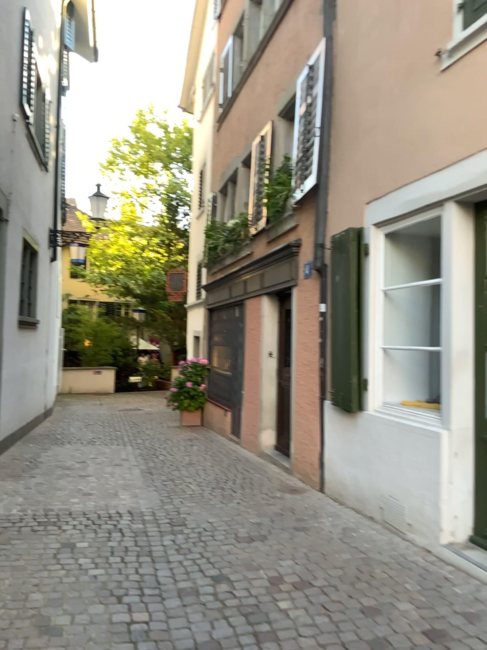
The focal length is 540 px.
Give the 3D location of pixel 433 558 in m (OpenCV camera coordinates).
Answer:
(1.19, 1.49, 3.35)

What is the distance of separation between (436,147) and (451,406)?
1717 millimetres

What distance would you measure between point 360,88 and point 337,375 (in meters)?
2.46

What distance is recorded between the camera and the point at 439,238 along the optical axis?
4.20m

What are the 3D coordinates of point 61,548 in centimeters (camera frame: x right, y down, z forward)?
(-117, 149, 349)

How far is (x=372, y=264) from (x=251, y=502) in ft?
7.40

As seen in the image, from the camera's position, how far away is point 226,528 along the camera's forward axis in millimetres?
3951

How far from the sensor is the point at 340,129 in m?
4.82

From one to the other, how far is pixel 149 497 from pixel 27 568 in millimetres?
1632

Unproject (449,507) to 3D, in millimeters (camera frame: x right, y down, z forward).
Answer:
(1333, 1225, 3480)

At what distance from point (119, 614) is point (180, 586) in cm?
42

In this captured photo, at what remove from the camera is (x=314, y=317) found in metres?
4.99

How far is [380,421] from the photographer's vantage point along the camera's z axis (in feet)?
13.6

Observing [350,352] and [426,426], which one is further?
[350,352]

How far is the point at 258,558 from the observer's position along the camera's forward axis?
3381 mm

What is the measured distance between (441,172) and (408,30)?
4.12 ft

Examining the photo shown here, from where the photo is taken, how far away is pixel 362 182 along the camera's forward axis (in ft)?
14.6

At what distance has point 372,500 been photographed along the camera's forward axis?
13.6ft

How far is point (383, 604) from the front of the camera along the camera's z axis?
2783 mm

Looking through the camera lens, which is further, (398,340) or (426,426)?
(398,340)
